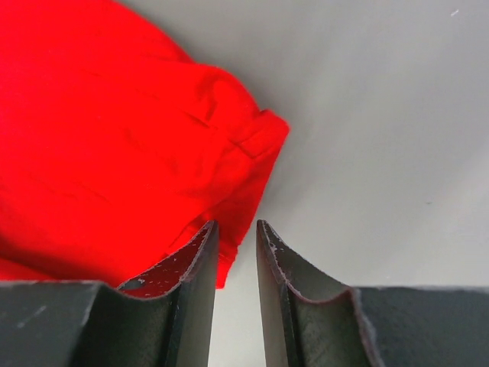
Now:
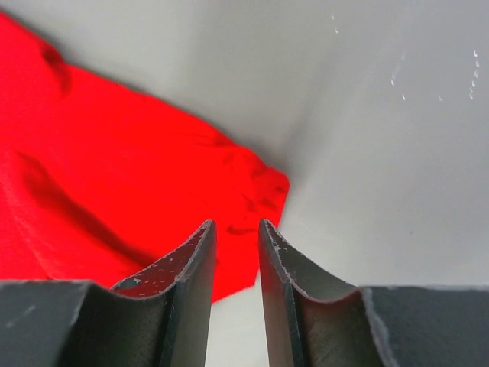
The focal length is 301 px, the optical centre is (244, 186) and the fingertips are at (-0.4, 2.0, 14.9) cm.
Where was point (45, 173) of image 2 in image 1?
out of view
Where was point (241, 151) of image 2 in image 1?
[223, 77]
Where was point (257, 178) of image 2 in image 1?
[245, 123]
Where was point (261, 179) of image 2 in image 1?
[251, 125]
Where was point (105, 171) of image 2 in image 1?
out of view
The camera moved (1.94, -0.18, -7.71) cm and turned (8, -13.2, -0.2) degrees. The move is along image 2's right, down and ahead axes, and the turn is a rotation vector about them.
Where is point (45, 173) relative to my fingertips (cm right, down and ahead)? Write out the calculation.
Match in image 1: out of view, so can't triangulate
Estimated depth: about 22.0 cm
Right of the camera: about -14.8 cm
Down from the camera: about -0.9 cm
From the fingertips = (right, down, depth) - fingertips = (-14.8, -0.9, 22.0) - (-0.4, 2.0, 14.9) = (-14.4, -2.9, 7.1) cm
Between the fingers? no
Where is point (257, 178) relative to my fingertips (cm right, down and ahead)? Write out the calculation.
Match in image 1: (245, 123)
Lens distortion: small
Without the rotation = (245, 123) rotated by (-8, 13.2, 0.2) degrees = (315, 165)
Parallax in x = 315 - 257 = 58 px
Pixels from centre = 315 - 244 = 71 px
Depth = (focal length * move right - pixels from centre * move ahead) / parallax = (301 * 1.94 - 71 * (-7.71)) / 58 = (583.94 - (-547.41)) / 58 = 1131.35 / 58 = 19.5 cm
Right of the camera = (x - centre x) * depth / focal length = (257 - 244) * 19.5 / 301 = 0.8 cm
Down from the camera = (y - centre y) * depth / focal length = (178 - 186) * 19.5 / 301 = -0.5 cm
From the fingertips = (right, down, depth) - fingertips = (0.8, -0.5, 19.5) - (-0.4, 2.0, 14.9) = (1.2, -2.5, 4.6) cm
Between the fingers? no
